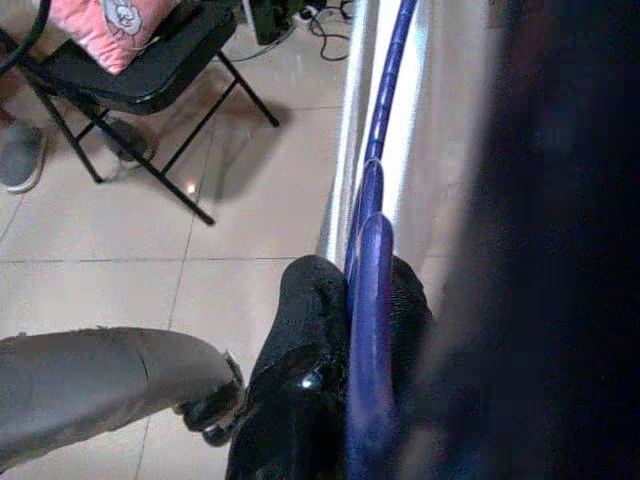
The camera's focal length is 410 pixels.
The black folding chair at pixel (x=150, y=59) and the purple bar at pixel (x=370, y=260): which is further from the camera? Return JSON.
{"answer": "black folding chair"}
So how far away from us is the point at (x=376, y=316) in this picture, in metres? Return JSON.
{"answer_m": 0.065}
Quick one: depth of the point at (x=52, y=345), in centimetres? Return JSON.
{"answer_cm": 31.3}
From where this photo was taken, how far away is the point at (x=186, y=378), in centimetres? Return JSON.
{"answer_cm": 42.9}
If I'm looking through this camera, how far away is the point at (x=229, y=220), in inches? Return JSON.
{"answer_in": 40.9}
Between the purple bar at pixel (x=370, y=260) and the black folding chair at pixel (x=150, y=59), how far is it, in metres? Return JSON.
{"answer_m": 0.904}
